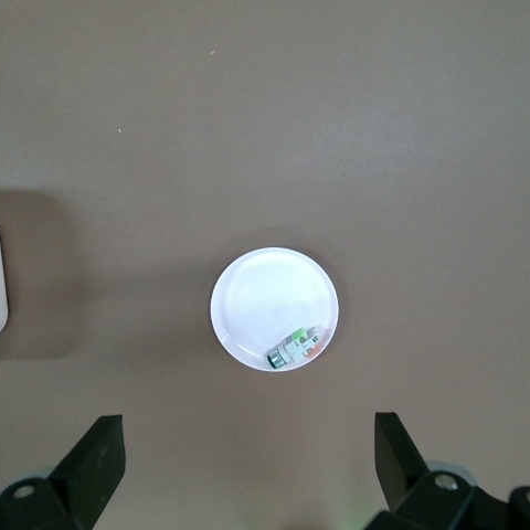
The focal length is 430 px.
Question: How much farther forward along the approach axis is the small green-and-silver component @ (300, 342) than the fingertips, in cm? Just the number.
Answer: 43.6

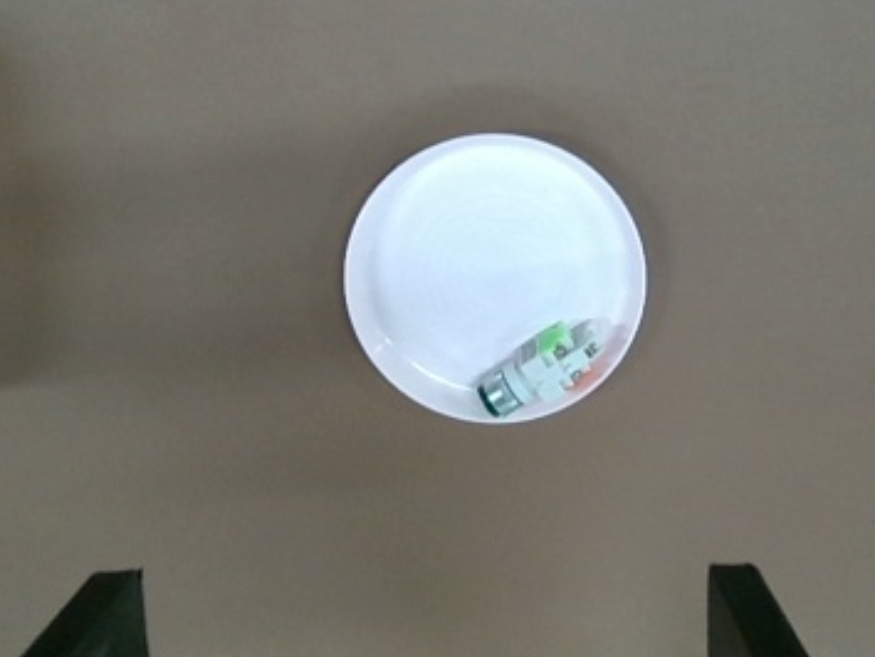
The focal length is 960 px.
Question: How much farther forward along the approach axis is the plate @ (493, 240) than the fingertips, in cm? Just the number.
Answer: 43.2

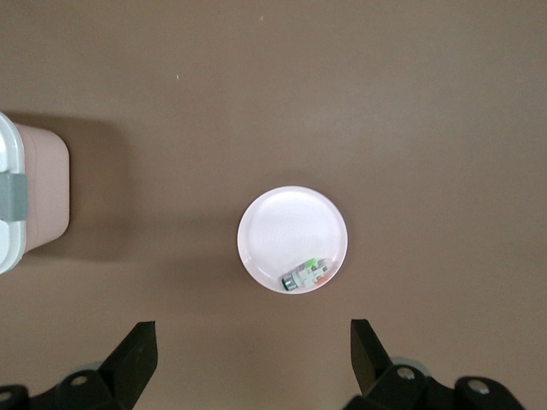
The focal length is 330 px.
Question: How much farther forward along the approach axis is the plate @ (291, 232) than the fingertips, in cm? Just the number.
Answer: 40.2

